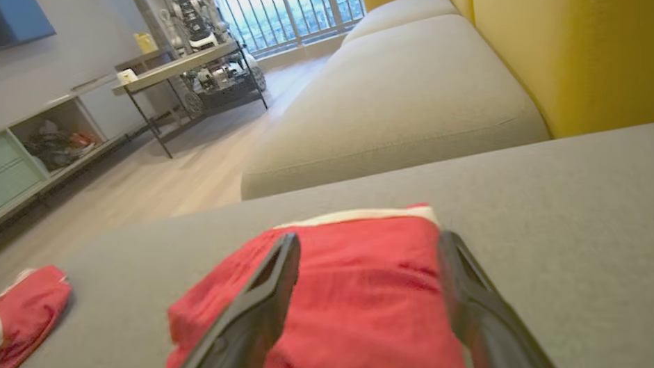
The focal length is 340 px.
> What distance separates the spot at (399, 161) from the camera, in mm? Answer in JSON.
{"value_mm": 561}
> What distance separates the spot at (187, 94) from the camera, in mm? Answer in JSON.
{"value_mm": 3006}
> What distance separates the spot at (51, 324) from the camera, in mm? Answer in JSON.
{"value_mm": 348}
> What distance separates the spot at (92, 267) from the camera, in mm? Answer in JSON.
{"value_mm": 445}
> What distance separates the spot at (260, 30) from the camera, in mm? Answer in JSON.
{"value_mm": 4106}
